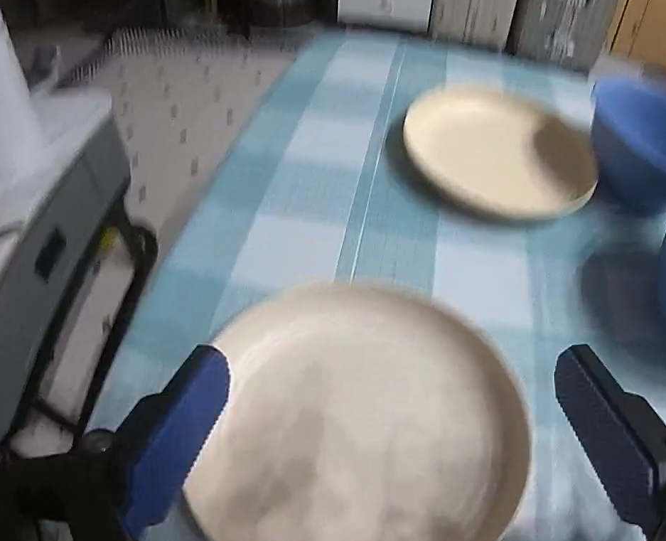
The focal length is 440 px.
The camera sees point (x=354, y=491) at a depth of 8.9 in.
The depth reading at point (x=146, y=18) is 58.2 in.
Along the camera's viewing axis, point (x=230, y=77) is 51.1 in out.
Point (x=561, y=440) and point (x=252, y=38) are 65.2 in apart.
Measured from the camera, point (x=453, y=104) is 16.9 in away.
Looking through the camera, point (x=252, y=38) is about 58.4 in away.
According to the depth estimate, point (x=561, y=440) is 9.4 in from the camera.
